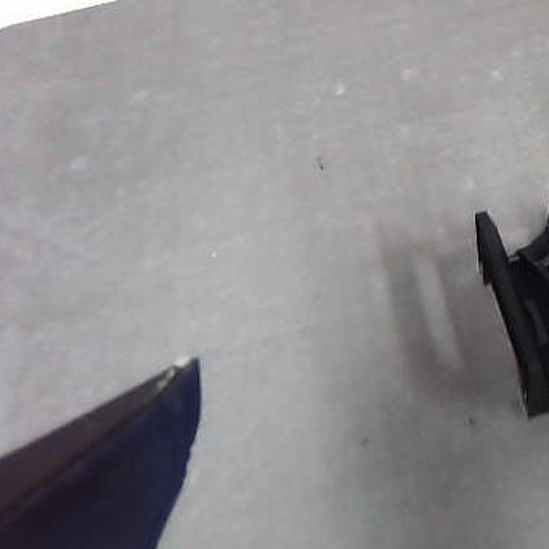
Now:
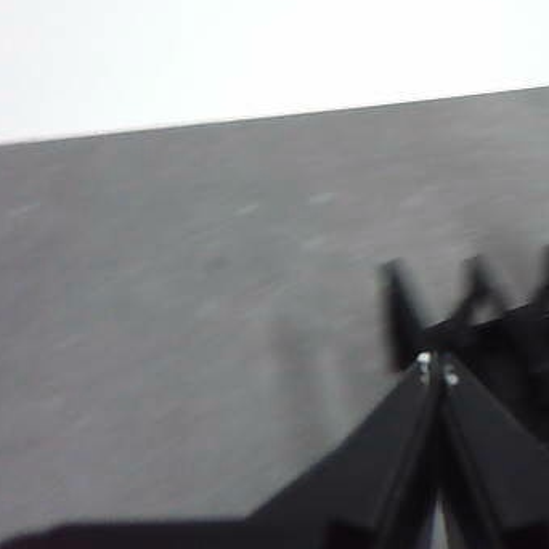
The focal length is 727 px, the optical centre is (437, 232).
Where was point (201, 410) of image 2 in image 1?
[332, 323]
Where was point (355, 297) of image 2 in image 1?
[448, 201]
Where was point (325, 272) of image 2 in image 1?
[419, 170]
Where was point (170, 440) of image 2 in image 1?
[313, 352]
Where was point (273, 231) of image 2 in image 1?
[367, 119]
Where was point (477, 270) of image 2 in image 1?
out of view
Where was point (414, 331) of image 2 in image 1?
[504, 291]
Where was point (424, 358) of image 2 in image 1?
on the gripper
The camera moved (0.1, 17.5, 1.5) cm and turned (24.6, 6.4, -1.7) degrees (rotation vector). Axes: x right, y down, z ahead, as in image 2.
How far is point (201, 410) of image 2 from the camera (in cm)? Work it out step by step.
Same point in image 1: (332, 323)
Lens distortion: small
Corrected for the turn = (332, 323) rotated by (-24.6, -6.4, 1.7) degrees = (212, 684)
Parallax in y = 684 - 410 = 274 px
Pixels from centre = 684 - 232 = 452 px
Depth = (focal length * move down - pixels from centre * move ahead) / parallax = (727 * 17.5 - 452 * 1.5) / 274 = (12722.5 - 678) / 274 = 12044.5 / 274 = 44.0 cm
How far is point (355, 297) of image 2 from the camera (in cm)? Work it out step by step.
Same point in image 1: (448, 201)
Lens distortion: small
Corrected for the turn = (448, 201) rotated by (-24.6, -6.4, 1.7) degrees = (359, 528)
Parallax in y = 528 - 297 = 231 px
Pixels from centre = 528 - 232 = 296 px
Depth = (focal length * move down - pixels from centre * move ahead) / parallax = (727 * 17.5 - 296 * 1.5) / 231 = (12722.5 - 444) / 231 = 12278.5 / 231 = 53.2 cm
